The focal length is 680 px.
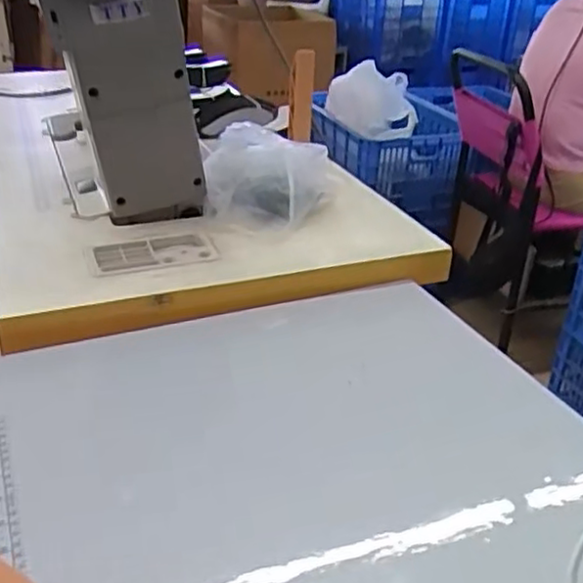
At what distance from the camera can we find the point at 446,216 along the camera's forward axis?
226.9 cm

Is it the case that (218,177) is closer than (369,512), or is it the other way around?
(369,512)

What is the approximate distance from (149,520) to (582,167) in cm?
154.6

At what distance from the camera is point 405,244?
878 mm

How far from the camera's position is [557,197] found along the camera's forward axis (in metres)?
1.856

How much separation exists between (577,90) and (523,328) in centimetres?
67.8

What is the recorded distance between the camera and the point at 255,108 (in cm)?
125.3

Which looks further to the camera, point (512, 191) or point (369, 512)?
point (512, 191)

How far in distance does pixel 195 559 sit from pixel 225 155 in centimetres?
52.5

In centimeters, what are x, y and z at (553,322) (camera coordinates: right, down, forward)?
(73.8, 8.6, 193.5)

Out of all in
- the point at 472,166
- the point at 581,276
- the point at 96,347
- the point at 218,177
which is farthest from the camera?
the point at 472,166

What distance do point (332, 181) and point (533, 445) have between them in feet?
1.581

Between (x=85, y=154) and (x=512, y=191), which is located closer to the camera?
(x=85, y=154)

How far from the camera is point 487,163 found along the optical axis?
224.1cm

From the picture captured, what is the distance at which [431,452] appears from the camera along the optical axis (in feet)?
2.471

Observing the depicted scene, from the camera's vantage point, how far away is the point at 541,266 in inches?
79.43

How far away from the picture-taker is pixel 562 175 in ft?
6.061

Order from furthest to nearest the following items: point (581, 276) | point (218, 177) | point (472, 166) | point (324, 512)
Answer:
point (472, 166)
point (581, 276)
point (218, 177)
point (324, 512)

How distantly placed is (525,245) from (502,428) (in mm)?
1134

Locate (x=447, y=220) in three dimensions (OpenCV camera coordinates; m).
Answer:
(0.523, -0.238, 2.279)

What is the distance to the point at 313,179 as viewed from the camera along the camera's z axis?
3.028 feet

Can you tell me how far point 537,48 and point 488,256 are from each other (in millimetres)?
577

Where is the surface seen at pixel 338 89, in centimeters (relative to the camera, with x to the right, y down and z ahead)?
(14.7, -62.8, 209.1)
